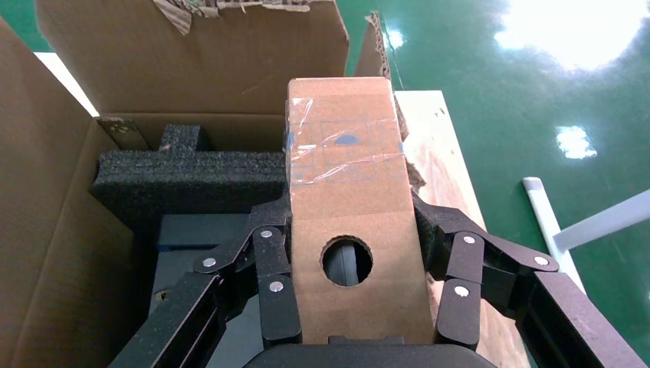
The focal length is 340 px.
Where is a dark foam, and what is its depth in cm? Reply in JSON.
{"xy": [192, 180], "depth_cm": 35.7}
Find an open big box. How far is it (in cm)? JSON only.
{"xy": [47, 215], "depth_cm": 29.5}
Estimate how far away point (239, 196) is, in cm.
38.7
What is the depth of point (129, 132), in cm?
40.6
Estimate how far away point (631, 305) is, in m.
1.253
